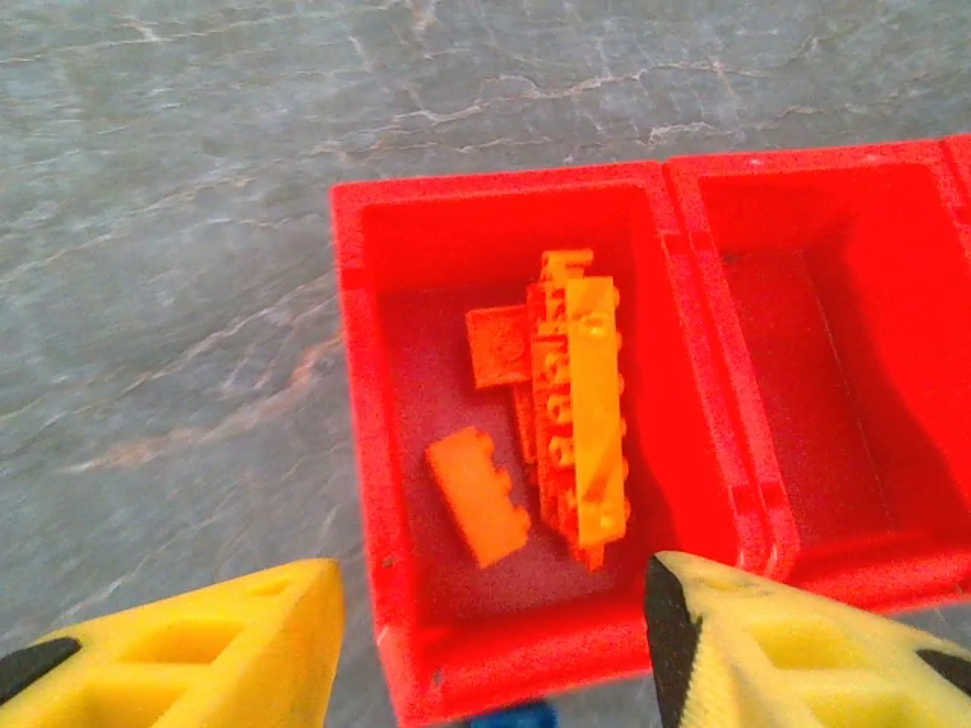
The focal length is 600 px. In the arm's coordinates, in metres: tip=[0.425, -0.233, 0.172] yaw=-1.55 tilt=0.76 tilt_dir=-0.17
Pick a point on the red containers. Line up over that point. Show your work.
Red containers: pixel (358, 379)
Where the gripper would land: (422, 559)
Error right in the picture: about -0.025 m
Error up in the picture: about 0.055 m
Picture right, in the arm's axes = (cos(yaw), sin(yaw)) = (cos(-1.55), sin(-1.55)) = (0.021, -1.000)
Picture up, in the arm's axes = (-sin(yaw), cos(yaw)) = (1.000, 0.021)
Move = error right * picture right + error up * picture up = -0.025 * (0.021, -1.000) + 0.055 * (1.000, 0.021) = (0.054, 0.026) m
Goal = tip + move = (0.425, -0.233) + (0.054, 0.026) = (0.479, -0.207) m
Length of the move = sqrt(0.054^2 + 0.026^2) = 0.060 m
Lined up already (within 0.02 m)? 0.060 >= 0.02, so no
